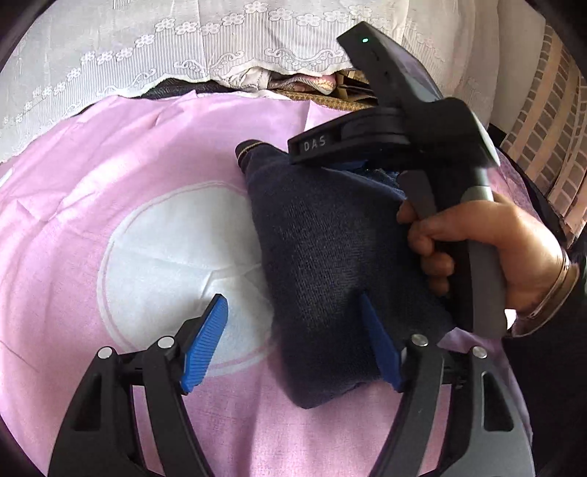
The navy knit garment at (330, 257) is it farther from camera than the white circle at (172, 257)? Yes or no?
no
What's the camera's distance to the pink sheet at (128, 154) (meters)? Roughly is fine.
0.21
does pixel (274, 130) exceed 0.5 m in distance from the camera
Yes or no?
no
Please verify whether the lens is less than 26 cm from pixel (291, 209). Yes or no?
yes
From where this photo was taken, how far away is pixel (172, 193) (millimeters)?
187
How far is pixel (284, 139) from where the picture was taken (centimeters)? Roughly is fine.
28
